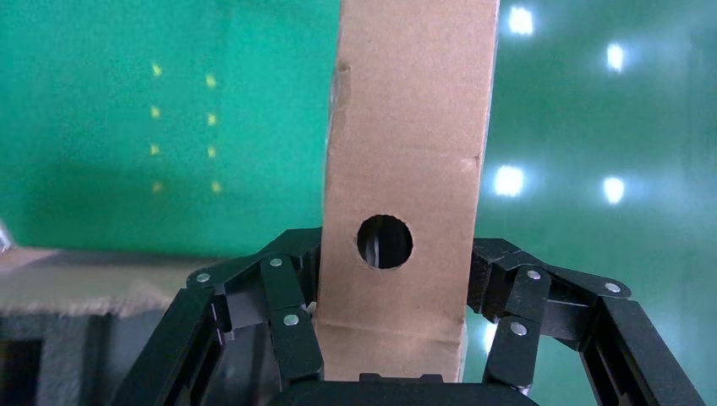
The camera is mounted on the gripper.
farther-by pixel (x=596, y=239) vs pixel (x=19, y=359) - 0.292 m.
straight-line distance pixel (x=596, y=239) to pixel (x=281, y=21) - 0.674 m.
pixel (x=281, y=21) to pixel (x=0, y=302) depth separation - 0.270 m.
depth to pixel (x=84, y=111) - 0.474 m.
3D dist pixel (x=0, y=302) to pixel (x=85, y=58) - 0.335 m.
